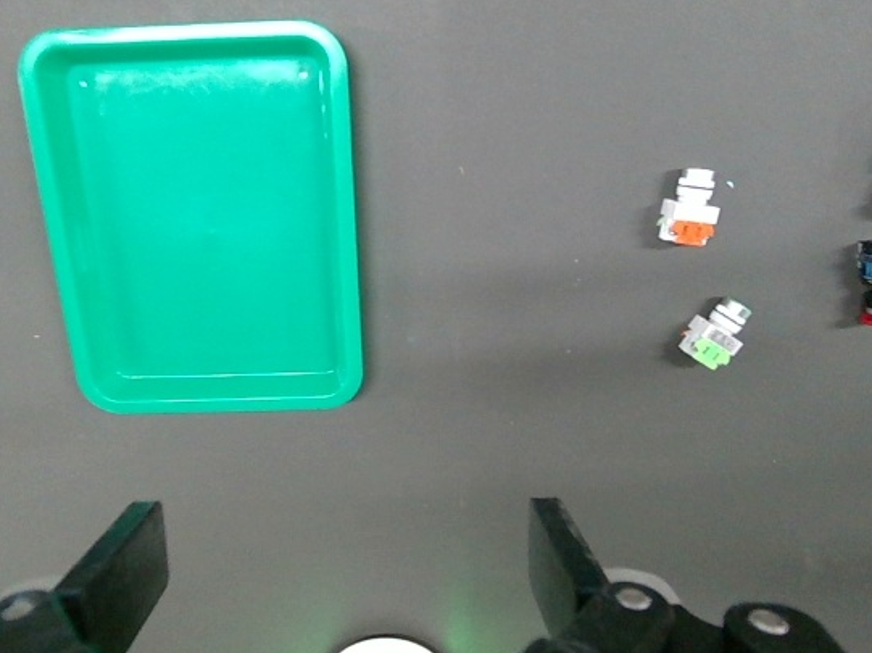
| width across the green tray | 26.6 centimetres |
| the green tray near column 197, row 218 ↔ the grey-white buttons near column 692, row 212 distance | 42.5 centimetres |
